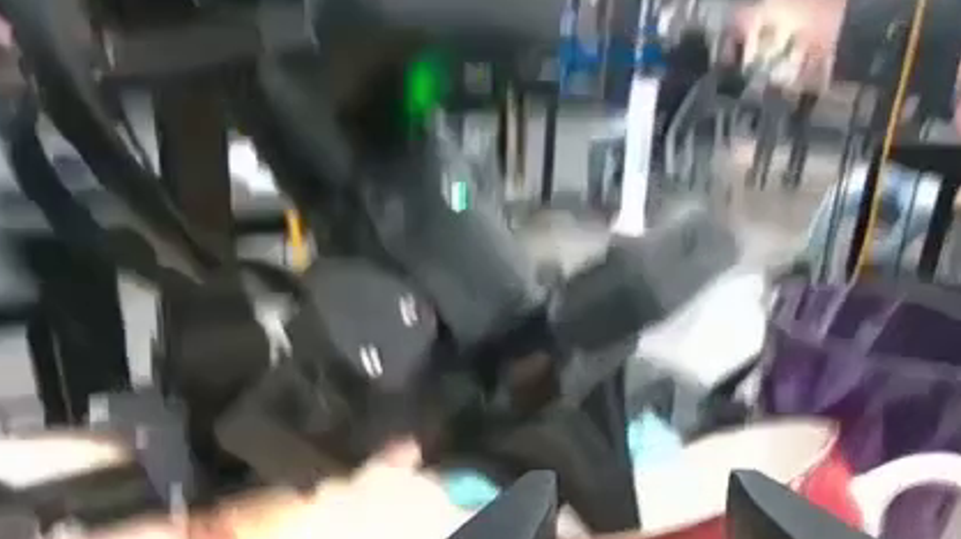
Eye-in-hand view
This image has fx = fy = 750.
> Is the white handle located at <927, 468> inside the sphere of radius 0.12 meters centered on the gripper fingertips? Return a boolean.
false
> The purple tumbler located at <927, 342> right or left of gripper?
right
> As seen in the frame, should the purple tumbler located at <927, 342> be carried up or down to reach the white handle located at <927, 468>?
down
